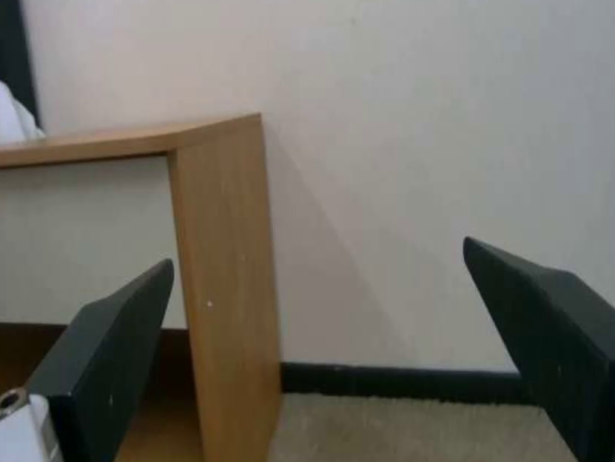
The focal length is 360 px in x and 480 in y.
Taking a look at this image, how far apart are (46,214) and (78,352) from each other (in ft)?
1.29

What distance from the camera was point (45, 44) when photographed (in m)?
0.69

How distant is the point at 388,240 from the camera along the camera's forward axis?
2.209ft

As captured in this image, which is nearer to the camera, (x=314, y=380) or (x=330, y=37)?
(x=330, y=37)

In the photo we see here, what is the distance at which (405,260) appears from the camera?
677 mm

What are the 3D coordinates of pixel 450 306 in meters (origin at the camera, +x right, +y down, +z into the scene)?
(0.265, 0.106, 0.683)

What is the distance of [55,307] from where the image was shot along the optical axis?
41.7 cm

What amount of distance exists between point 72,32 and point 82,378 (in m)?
0.80

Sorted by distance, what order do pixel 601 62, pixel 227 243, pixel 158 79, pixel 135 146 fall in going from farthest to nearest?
1. pixel 158 79
2. pixel 601 62
3. pixel 227 243
4. pixel 135 146

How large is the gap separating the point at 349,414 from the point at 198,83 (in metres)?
0.56

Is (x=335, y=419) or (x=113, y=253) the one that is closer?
(x=113, y=253)

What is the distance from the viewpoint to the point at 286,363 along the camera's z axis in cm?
76.1

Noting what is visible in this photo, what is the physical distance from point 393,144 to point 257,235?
10.45 inches

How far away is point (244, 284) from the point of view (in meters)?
0.55

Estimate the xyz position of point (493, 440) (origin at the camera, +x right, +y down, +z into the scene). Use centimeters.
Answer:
(32.4, 27.3, 64.0)

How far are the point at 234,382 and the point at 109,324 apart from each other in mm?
439

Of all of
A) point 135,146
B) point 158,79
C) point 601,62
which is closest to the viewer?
point 135,146

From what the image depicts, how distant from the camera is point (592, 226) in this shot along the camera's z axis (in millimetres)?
618

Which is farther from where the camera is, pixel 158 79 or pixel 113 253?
pixel 158 79

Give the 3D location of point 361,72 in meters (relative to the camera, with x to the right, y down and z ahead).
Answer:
(0.092, -0.204, 0.618)

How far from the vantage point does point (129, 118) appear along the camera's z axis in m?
0.69

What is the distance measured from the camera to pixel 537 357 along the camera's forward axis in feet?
0.31

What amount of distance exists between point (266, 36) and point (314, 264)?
32.8 centimetres
